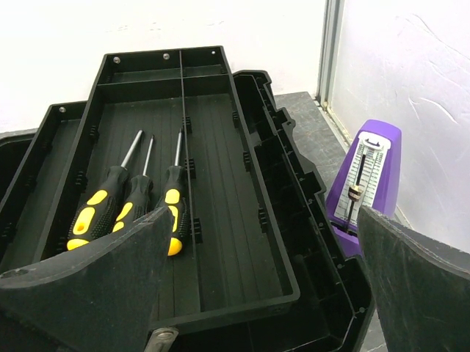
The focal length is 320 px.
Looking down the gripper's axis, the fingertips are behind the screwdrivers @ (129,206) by 1.9in.
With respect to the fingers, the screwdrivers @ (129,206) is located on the left.
